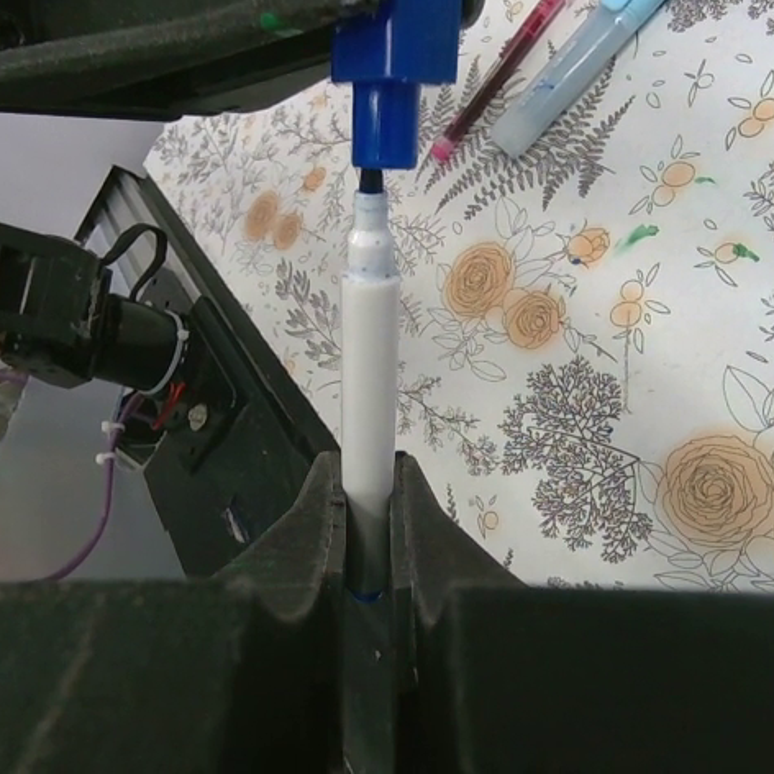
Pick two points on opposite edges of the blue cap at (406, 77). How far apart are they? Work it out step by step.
True size ≈ 1.5 cm
Endpoints: (332, 77), (455, 77)
Size in pixels = 455 − 332 = 123 px
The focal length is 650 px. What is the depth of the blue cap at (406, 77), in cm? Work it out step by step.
Depth = focal length × true size ÷ size in pixels = 650 × 1.5 ÷ 123 = 7.9 cm
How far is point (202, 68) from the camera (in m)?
0.118
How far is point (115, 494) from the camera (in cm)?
50.9
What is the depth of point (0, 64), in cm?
9.9
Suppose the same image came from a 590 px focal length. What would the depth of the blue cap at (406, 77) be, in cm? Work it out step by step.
Depth = focal length × true size ÷ size in pixels = 590 × 1.5 ÷ 123 = 7.2 cm
